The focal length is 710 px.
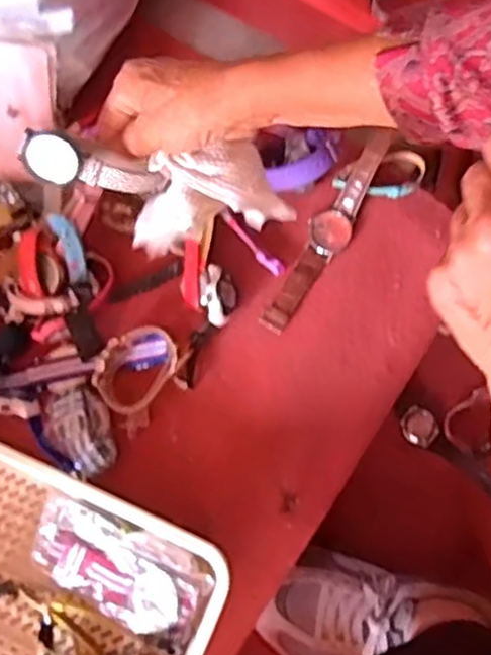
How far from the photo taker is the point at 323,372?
589 mm

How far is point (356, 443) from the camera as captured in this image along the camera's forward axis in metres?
0.591

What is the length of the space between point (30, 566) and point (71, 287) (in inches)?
8.05

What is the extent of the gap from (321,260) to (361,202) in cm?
6.1

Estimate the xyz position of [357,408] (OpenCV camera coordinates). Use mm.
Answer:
(94, 64, 590)

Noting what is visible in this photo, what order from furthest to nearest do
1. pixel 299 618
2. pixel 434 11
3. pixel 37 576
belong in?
pixel 299 618
pixel 37 576
pixel 434 11

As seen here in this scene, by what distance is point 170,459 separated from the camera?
1.903ft

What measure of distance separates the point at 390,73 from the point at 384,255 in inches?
10.44

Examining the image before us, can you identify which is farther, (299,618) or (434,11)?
(299,618)

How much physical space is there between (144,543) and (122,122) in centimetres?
28.7

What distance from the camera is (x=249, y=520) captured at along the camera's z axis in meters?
0.583

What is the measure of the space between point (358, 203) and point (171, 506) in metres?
0.281

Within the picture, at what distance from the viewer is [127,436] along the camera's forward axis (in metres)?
0.578

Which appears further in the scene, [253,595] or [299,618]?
[299,618]

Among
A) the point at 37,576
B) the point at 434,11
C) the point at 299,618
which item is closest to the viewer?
the point at 434,11

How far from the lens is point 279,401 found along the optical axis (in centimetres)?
58.5

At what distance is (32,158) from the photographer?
0.439 meters

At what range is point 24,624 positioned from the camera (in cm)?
57.5

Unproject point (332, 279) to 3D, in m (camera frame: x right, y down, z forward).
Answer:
(0.075, -0.042, 0.590)

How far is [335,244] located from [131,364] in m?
0.191

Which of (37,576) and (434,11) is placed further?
(37,576)

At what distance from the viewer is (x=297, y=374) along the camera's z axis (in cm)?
58.7

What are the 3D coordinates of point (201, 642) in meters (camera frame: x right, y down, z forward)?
(-0.025, 0.207, 0.525)
